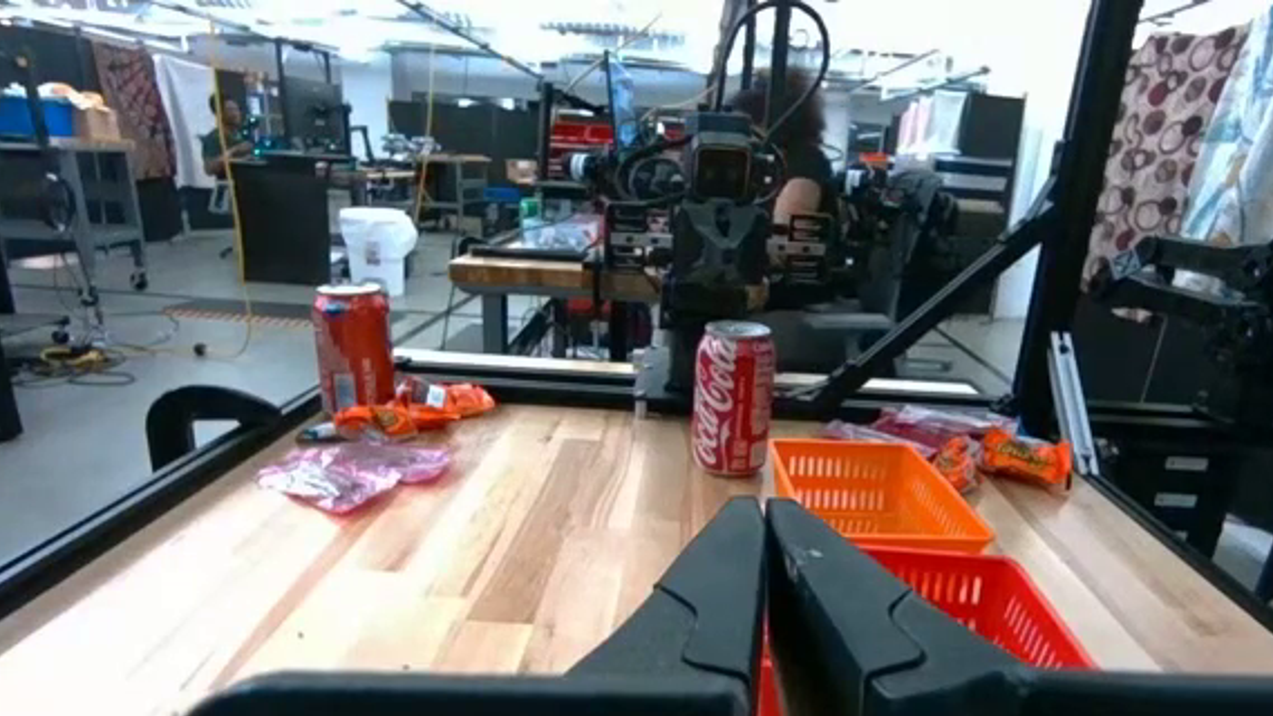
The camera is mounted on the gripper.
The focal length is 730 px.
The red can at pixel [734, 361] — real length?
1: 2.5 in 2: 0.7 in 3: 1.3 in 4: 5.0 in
4
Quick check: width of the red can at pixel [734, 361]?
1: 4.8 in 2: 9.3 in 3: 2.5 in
3
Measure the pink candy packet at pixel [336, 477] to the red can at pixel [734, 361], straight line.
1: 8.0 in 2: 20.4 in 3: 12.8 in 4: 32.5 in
3
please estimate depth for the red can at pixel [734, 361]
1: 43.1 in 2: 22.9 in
2
